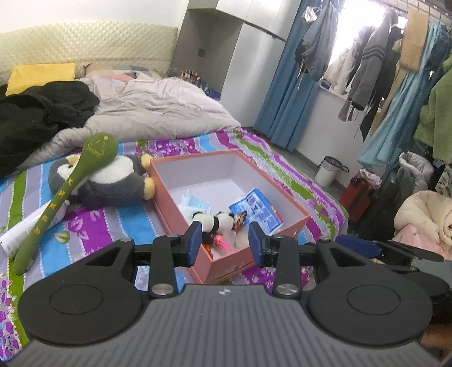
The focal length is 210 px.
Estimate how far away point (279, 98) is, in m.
2.39
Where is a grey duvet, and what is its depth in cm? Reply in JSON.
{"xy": [157, 113], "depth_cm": 88.2}
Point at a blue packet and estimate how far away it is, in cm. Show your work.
Location: (256, 208)
Opposite edges: (244, 224), (270, 203)
Size in the image = √((270 − 244)² + (224 − 203)²) = 33 px
Actual size ≈ 9.2 cm
Distance = focal length × actual size ÷ size in the image = 210 × 9.2 ÷ 33 = 58.5 cm
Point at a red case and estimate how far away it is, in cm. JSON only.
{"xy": [359, 194], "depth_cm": 151.5}
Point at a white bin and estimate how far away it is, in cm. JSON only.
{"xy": [327, 170], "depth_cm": 206.5}
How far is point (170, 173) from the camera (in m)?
0.61
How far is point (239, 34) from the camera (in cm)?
168.7
